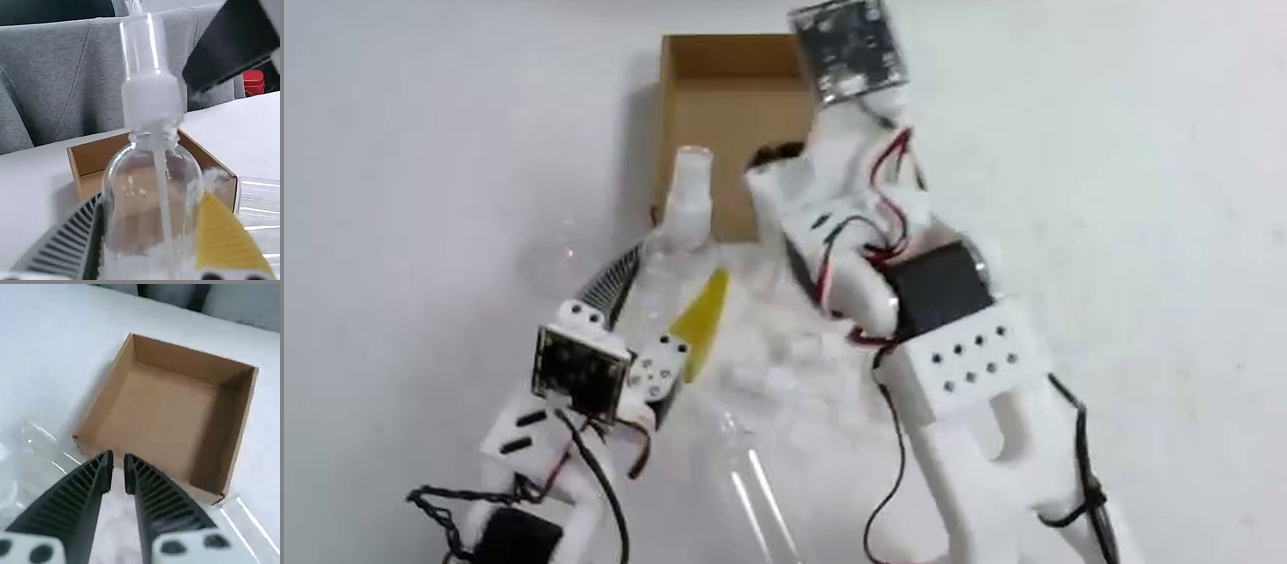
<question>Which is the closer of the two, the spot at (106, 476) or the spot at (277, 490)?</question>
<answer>spot at (106, 476)</answer>
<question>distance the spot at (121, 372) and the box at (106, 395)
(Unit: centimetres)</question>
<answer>3.9</answer>
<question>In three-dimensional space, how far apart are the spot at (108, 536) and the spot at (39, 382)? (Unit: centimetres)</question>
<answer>21.5</answer>
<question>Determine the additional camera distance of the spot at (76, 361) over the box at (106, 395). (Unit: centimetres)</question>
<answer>6.0</answer>
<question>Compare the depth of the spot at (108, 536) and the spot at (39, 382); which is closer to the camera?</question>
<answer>spot at (108, 536)</answer>
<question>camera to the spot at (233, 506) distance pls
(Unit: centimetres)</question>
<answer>28.2</answer>
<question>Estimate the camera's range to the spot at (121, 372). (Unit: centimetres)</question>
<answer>32.7</answer>
